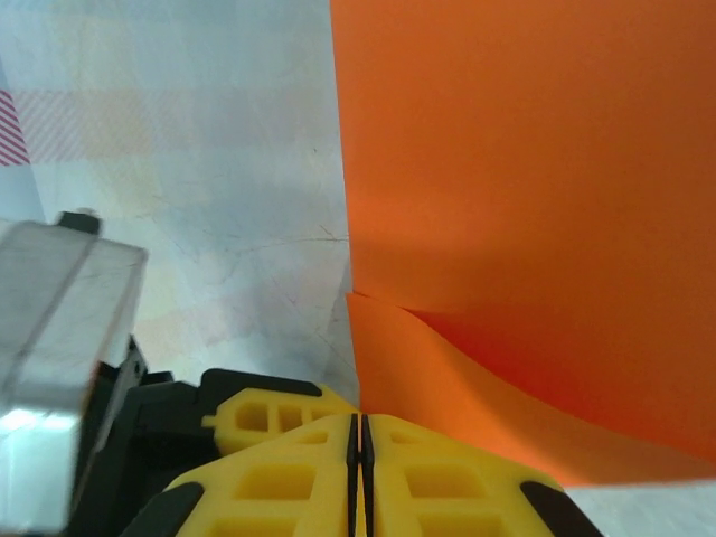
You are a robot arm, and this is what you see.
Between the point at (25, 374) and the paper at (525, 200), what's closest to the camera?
the point at (25, 374)
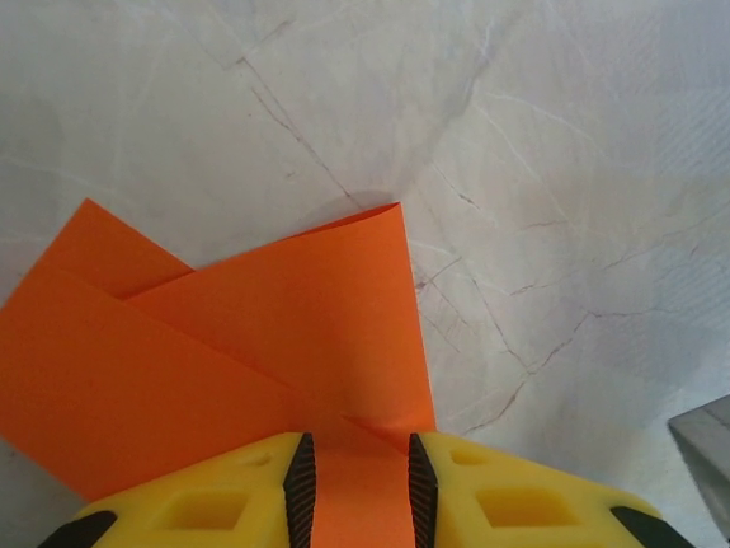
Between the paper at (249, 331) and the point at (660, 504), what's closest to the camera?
the paper at (249, 331)
